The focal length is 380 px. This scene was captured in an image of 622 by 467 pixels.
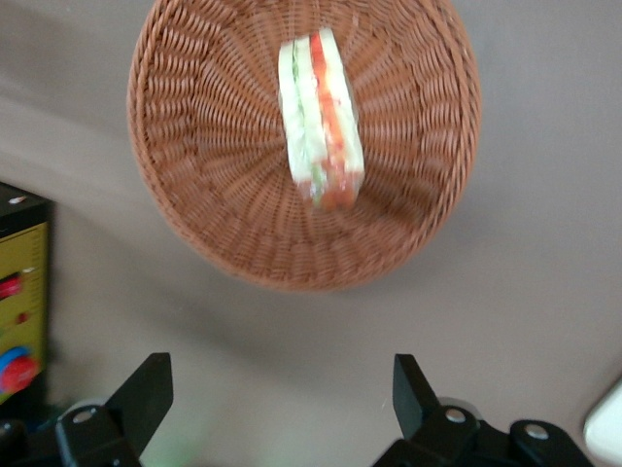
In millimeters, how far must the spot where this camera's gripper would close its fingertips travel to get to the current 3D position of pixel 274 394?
354

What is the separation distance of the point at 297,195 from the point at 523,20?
238 millimetres

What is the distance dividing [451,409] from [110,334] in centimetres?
49.9

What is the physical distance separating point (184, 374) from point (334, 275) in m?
0.276

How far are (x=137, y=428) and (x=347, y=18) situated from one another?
1.069 feet

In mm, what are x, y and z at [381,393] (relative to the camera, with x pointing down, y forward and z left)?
(188, 456, -82)

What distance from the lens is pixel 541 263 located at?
370 millimetres

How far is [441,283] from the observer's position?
39.5 cm

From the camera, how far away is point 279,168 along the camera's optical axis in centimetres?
36.4

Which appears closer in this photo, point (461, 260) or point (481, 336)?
point (461, 260)

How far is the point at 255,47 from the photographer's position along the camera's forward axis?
0.335 m

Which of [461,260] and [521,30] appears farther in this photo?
[461,260]

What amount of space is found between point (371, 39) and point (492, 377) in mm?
375

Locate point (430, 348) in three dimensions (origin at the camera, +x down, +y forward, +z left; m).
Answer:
(0.124, 0.425, -0.131)

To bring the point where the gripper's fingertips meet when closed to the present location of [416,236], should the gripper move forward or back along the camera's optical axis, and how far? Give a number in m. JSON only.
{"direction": "forward", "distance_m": 0.164}

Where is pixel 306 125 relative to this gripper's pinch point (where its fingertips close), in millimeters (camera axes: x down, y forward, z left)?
(-130, 96, -7)

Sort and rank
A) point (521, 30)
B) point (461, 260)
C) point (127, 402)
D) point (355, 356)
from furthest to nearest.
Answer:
1. point (355, 356)
2. point (461, 260)
3. point (521, 30)
4. point (127, 402)

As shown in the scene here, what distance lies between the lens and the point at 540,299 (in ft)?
1.259

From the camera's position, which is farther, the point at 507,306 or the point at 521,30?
the point at 507,306

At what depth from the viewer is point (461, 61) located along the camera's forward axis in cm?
27.6

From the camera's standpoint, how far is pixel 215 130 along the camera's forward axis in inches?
14.24

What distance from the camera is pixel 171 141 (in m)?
0.357

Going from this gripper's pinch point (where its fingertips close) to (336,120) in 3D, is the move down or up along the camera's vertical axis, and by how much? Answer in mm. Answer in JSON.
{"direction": "up", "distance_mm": 134}

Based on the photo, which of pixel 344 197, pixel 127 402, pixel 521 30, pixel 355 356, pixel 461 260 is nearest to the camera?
pixel 127 402

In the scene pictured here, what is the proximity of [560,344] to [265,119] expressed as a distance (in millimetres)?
383

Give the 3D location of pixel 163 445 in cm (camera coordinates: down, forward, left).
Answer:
(30.4, 55.1, 22.1)

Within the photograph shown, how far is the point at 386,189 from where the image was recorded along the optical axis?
0.360 m
